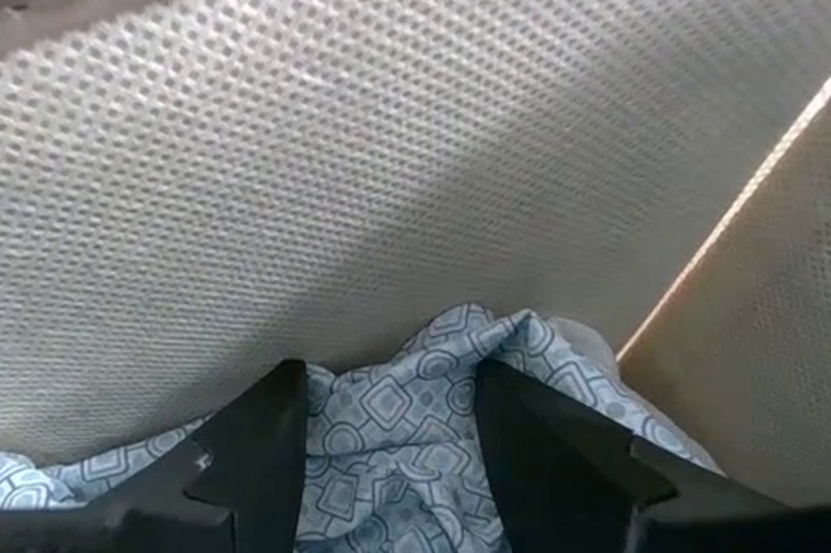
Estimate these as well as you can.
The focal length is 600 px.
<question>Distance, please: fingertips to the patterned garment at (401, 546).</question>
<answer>Around 0.030 m.</answer>
